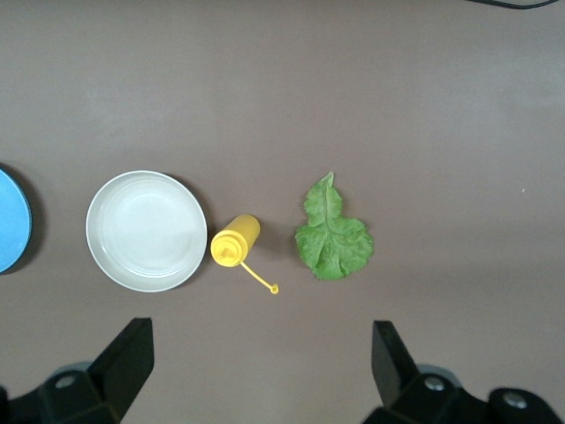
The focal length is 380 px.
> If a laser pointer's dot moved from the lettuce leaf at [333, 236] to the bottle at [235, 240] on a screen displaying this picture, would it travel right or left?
left
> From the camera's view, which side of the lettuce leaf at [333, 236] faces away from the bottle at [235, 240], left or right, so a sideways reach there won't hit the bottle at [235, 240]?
right
